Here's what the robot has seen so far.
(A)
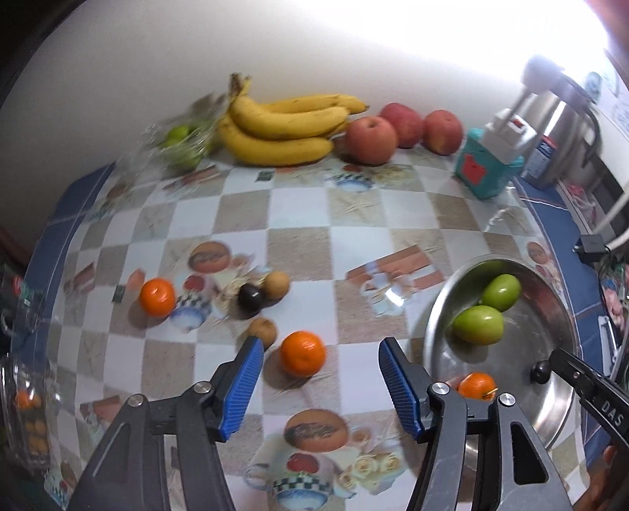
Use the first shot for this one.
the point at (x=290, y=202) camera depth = 27.2 centimetres.
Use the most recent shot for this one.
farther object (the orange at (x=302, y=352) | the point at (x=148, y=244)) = The point at (x=148, y=244).
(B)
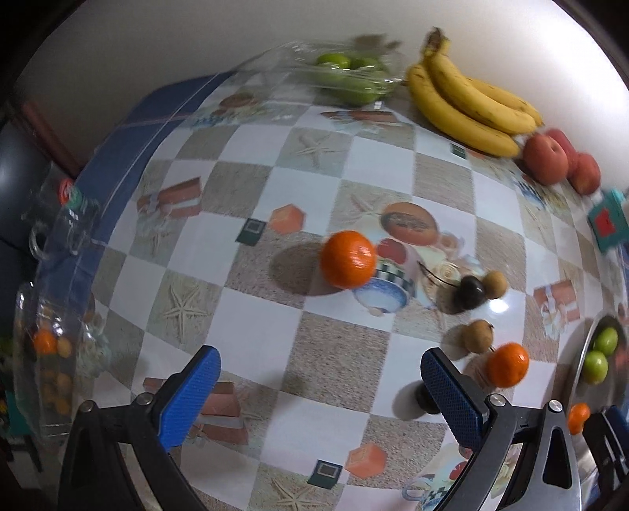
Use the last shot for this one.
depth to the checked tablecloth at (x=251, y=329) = 17.3 centimetres.
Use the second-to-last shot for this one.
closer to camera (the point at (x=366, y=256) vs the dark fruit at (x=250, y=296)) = The dark fruit at (x=250, y=296).
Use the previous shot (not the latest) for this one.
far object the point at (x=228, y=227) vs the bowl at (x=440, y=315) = The point at (x=228, y=227).
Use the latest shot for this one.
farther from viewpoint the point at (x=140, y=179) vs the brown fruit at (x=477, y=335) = The point at (x=140, y=179).
